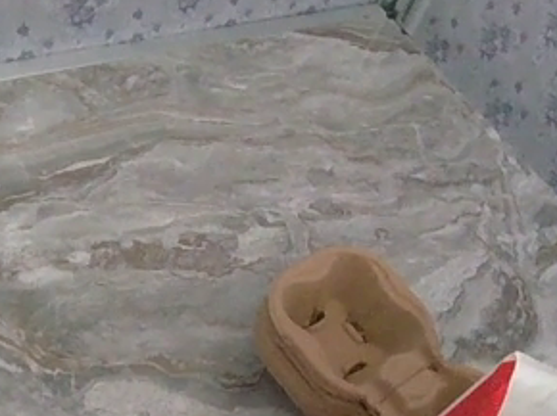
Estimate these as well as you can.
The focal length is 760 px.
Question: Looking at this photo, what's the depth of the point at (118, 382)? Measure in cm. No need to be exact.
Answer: 50 centimetres from the camera.

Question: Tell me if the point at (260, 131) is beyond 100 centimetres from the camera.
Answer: nope

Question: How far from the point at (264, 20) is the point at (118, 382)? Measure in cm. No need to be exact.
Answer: approx 49 centimetres

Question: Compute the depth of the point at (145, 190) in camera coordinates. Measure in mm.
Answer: It's about 621 millimetres away.

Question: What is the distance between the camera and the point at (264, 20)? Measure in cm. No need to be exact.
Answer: Approximately 85 centimetres.

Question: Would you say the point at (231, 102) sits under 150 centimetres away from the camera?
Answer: yep

